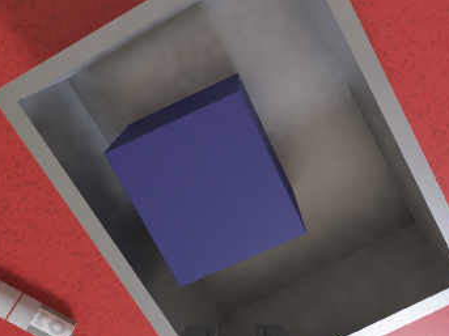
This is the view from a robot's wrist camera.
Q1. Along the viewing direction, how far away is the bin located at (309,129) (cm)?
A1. Around 23.1 cm.

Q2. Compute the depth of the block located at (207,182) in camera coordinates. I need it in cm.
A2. Around 19.0 cm.

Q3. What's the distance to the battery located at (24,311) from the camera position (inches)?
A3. Around 9.9 in.

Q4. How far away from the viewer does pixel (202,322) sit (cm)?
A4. Around 23.3 cm.

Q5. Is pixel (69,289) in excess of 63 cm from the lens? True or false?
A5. False.

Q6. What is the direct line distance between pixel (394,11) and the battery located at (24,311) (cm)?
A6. Around 22.2 cm.

